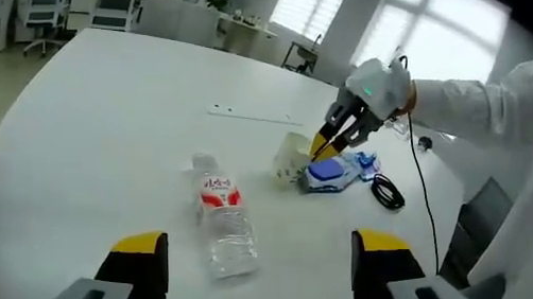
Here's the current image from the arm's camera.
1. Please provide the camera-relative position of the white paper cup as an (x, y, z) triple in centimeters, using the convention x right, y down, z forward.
(5.3, 3.8, 35.8)
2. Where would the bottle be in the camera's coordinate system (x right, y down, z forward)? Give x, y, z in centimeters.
(-3.6, 10.3, 22.5)
